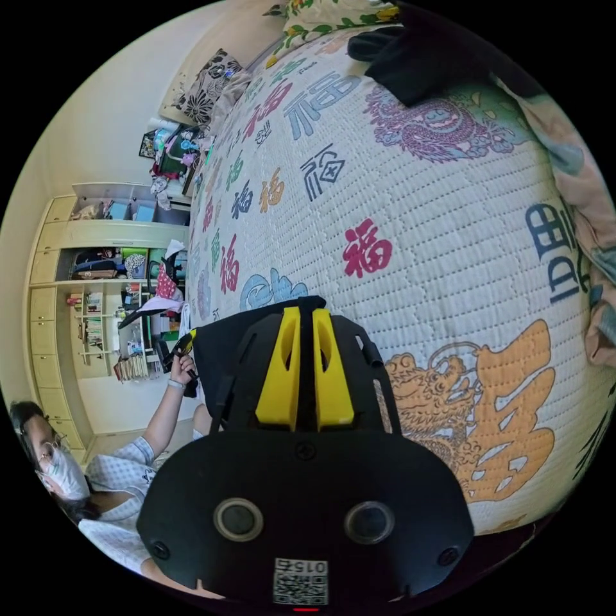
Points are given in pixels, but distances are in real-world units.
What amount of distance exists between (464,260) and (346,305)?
3.80 inches

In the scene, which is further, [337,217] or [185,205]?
[185,205]

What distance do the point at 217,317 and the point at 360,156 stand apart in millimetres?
412

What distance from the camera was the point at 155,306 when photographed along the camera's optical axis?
1.015m

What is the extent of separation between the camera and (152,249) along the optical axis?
1.750 meters

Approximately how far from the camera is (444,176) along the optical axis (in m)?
0.083

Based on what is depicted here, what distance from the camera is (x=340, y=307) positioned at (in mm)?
153

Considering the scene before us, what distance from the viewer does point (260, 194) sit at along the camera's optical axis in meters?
0.240

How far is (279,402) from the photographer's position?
0.209 ft

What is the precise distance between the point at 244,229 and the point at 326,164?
0.584ft

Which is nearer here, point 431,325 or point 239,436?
point 239,436

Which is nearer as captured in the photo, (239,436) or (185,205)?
(239,436)

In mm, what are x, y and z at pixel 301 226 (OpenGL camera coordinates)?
(-9, 95, -182)

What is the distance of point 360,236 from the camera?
0.136 m

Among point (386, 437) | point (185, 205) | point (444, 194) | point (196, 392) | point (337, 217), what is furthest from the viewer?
point (185, 205)

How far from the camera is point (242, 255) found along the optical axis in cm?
27.9

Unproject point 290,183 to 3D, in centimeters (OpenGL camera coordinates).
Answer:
(-2.4, 16.4, -19.0)

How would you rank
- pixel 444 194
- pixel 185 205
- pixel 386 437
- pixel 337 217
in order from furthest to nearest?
pixel 185 205, pixel 337 217, pixel 444 194, pixel 386 437

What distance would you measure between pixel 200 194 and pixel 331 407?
103.8 centimetres

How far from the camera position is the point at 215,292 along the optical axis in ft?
1.300

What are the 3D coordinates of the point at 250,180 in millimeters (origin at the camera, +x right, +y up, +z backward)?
(-107, 243, -265)

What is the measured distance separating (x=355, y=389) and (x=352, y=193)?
0.503 ft

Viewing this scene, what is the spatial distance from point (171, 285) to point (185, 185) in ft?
3.446
